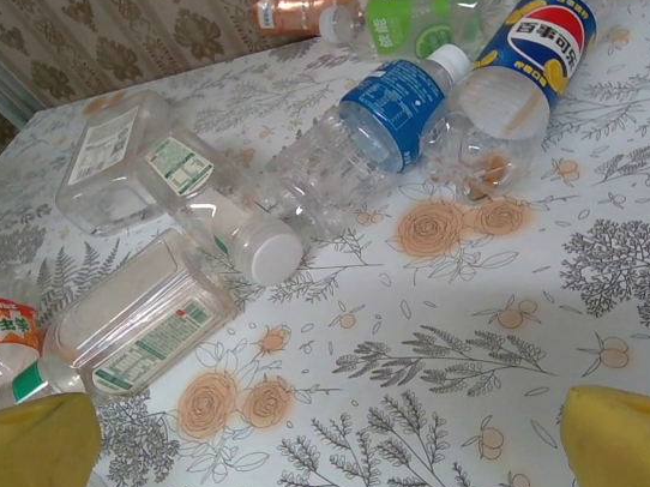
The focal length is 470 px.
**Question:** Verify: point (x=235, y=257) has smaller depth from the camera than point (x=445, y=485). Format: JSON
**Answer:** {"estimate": false}

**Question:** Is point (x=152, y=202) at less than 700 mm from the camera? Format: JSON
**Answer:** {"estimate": true}

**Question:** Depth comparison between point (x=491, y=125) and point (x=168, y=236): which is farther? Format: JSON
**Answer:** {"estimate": "point (x=168, y=236)"}

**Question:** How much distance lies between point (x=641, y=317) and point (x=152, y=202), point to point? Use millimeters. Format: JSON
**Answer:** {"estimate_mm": 352}

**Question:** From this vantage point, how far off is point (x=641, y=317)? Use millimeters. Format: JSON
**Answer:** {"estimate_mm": 216}

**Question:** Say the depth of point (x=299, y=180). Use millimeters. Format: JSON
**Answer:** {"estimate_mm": 279}

